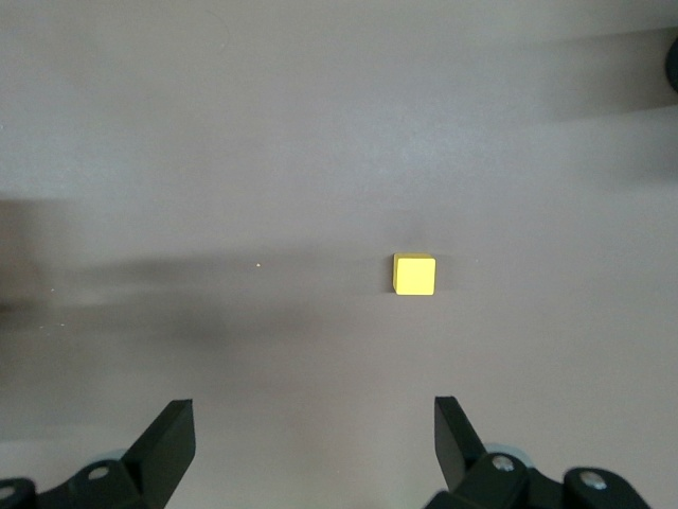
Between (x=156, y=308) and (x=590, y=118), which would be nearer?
(x=590, y=118)

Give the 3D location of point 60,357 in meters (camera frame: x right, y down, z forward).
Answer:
(-0.437, 0.158, 0.631)

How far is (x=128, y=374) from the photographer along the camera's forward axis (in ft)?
2.074

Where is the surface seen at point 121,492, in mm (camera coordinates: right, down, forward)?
(-52, 56, 95)

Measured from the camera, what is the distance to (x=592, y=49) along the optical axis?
1.744 feet

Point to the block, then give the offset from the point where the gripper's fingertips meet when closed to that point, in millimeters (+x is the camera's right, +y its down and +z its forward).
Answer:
[413,274], offset (107, -36, 385)

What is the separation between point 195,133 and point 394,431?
20.85 inches

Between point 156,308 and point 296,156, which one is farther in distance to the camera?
point 156,308

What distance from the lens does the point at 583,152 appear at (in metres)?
0.554

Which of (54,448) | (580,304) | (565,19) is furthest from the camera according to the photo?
(54,448)

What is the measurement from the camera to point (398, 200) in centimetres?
57.4

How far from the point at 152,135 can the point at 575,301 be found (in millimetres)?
648

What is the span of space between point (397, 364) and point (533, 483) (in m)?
0.521

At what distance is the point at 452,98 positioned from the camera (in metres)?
0.548

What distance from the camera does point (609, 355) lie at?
60.0cm

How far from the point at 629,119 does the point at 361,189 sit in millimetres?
371

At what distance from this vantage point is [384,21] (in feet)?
1.754

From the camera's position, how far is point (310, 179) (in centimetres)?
57.3
